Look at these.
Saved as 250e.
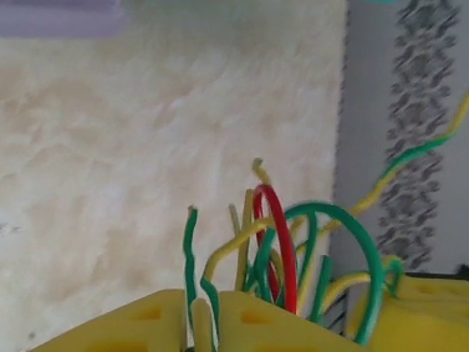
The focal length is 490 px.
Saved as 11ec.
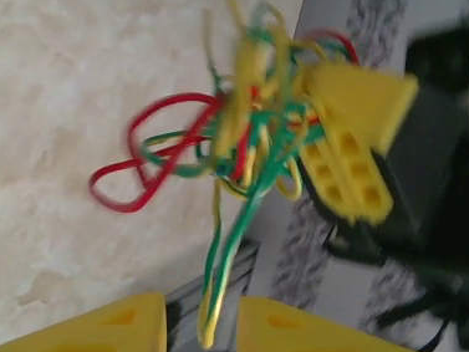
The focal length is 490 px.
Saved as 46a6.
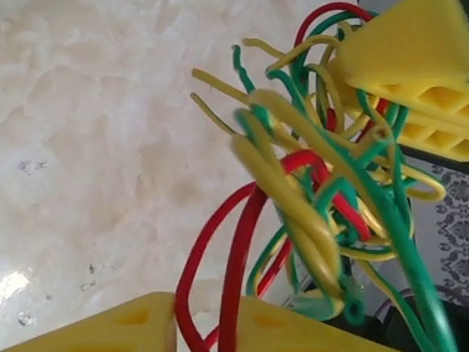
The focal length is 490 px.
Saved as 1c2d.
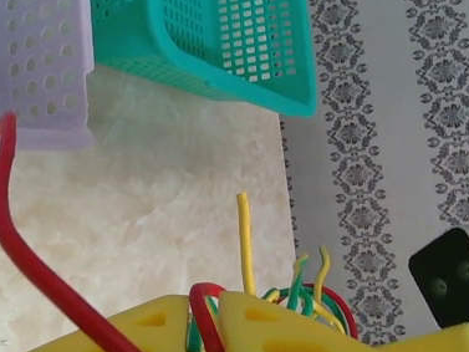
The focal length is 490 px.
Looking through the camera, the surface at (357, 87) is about 0.70 metres away.
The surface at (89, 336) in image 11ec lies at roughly 0.07 metres from the camera.
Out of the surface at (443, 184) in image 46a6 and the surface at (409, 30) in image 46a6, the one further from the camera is the surface at (443, 184) in image 46a6.
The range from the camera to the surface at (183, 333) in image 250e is 0.08 metres.
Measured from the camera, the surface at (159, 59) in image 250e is 0.33 metres away.
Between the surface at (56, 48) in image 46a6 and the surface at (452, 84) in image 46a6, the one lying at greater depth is the surface at (56, 48) in image 46a6.
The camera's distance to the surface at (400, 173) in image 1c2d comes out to 0.67 metres.
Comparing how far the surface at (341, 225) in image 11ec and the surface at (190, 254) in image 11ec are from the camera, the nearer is the surface at (341, 225) in image 11ec.
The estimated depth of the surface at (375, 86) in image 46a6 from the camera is 0.15 metres.
